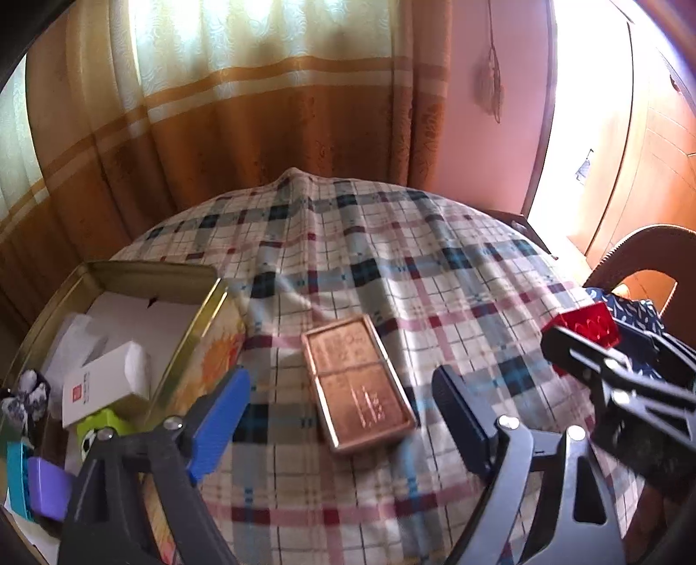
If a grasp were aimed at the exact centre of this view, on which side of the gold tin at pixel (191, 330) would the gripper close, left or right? right
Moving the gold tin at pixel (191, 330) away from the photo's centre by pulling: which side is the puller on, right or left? left
